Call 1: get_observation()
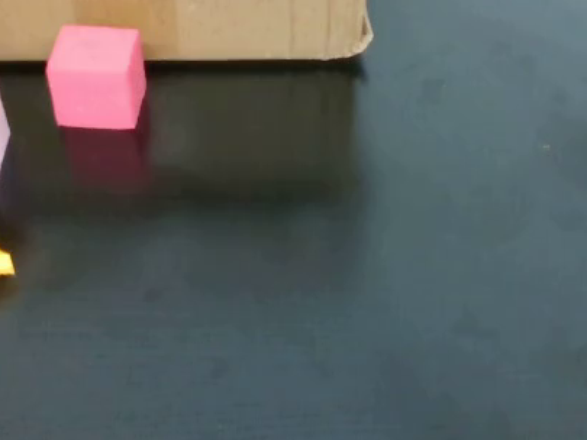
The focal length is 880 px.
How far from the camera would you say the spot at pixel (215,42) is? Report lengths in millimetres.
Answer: 463mm
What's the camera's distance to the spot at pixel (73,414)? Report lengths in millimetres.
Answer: 319mm
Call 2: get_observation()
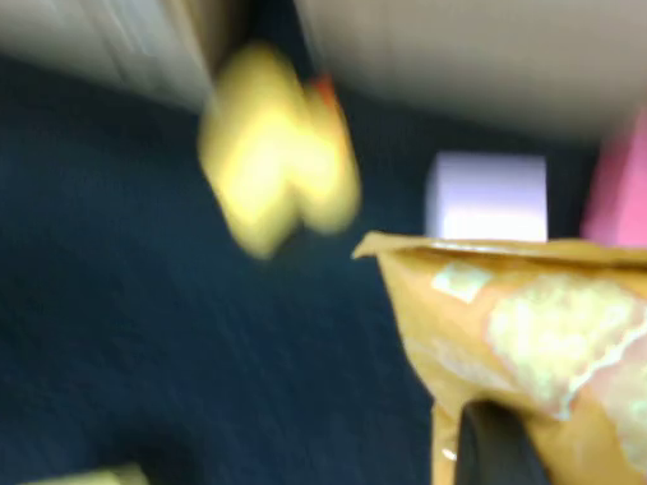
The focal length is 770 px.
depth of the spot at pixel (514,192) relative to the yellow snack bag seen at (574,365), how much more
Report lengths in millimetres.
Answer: 245mm
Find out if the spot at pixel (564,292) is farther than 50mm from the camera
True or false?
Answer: true
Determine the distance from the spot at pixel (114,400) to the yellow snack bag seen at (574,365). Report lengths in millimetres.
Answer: 261mm
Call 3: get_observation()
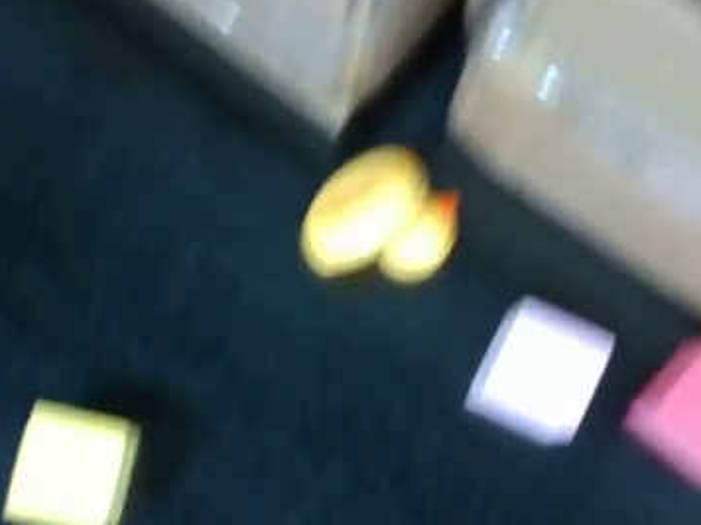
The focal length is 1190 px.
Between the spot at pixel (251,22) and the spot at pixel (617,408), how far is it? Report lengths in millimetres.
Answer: 198mm
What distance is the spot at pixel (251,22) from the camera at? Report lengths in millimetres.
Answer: 430mm
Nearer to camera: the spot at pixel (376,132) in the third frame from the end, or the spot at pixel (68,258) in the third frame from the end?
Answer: the spot at pixel (68,258) in the third frame from the end
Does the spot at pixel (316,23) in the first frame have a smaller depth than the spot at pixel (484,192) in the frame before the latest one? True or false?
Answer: false
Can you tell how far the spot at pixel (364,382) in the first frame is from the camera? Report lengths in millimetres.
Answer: 331mm
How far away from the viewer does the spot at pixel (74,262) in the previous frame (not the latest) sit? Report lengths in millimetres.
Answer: 338mm
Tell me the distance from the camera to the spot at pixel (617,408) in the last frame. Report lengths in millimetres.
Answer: 460mm
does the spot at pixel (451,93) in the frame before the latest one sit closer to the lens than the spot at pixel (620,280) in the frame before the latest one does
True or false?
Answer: false
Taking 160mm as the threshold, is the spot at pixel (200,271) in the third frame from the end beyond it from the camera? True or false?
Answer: true
